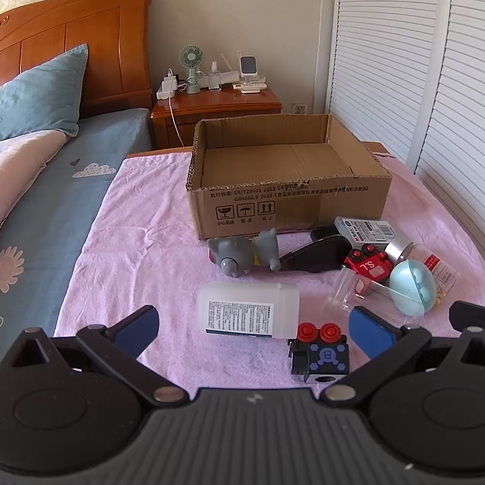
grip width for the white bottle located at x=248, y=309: 4.3 cm
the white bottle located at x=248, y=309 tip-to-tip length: 8.2 cm
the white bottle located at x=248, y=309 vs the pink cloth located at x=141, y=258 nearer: the white bottle
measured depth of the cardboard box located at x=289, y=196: 32.9 cm
